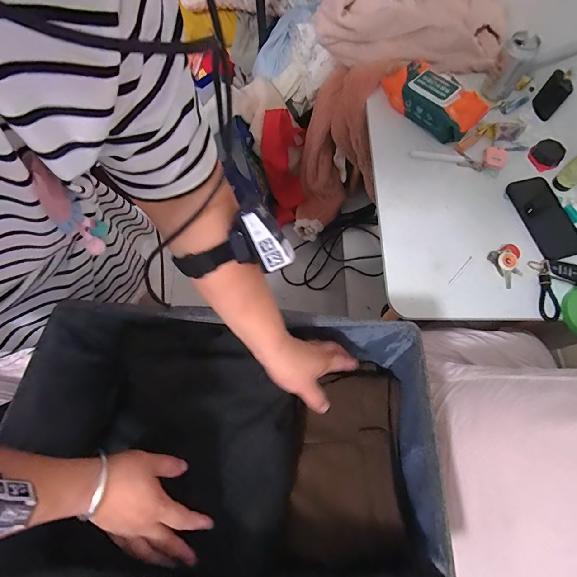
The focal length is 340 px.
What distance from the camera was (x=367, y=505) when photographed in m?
0.427

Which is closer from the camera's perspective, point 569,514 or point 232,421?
point 569,514

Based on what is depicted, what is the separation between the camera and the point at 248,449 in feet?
1.477

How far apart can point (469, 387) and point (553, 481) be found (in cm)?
12.1

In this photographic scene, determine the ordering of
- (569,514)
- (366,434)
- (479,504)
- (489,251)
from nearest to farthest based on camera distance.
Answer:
(569,514) → (479,504) → (366,434) → (489,251)

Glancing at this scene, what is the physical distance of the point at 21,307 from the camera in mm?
485

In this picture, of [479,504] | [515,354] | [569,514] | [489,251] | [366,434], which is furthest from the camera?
[489,251]

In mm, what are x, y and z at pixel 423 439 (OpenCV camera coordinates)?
(159, 178, 403)

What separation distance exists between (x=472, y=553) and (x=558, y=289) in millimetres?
448

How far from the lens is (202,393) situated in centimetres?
49.4

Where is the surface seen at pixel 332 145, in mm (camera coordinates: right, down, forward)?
(124, -405, 970)

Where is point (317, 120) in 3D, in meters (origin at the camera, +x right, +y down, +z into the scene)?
(0.082, -0.481, 0.980)

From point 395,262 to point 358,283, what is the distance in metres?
0.436

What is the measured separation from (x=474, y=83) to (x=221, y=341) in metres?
0.788

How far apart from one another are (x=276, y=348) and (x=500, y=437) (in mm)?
276

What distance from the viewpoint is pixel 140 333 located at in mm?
512

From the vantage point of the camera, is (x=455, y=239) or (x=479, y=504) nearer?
(x=479, y=504)

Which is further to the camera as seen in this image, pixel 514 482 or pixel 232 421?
pixel 232 421

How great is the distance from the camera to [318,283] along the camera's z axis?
3.728ft

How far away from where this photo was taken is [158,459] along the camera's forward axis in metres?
0.386

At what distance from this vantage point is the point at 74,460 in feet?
1.106

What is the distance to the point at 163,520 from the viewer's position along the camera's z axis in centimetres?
36.7

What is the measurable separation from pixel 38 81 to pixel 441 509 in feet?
1.487
